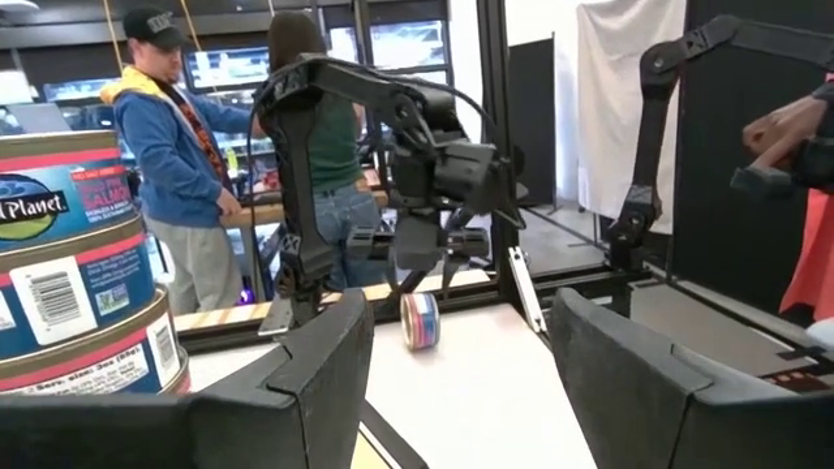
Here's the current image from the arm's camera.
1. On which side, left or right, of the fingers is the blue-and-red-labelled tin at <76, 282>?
Left.
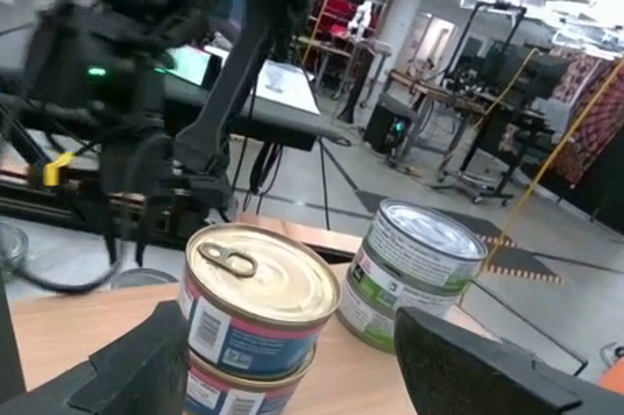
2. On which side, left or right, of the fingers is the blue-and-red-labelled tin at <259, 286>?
Left.
